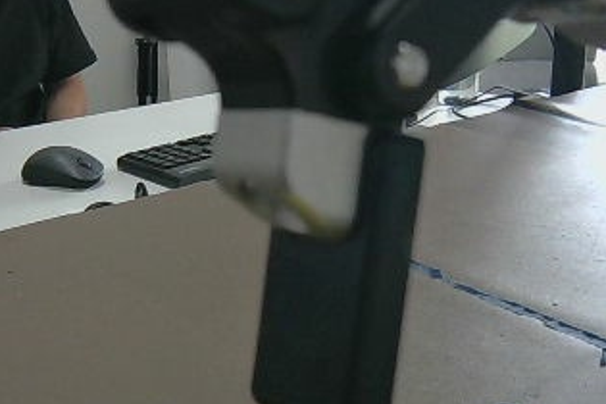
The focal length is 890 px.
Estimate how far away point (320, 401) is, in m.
0.14
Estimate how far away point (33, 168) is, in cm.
109.4
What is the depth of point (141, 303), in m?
0.56
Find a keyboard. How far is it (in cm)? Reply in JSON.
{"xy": [181, 162], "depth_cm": 110.9}
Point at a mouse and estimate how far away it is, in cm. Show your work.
Location: (58, 164)
Endpoints: (24, 167), (102, 167)
Size in pixels = 102 − 24 = 78 px
True size ≈ 9.6 cm
Depth = focal length × true size / size in pixels = 890 × 9.6 / 78 = 109.5 cm
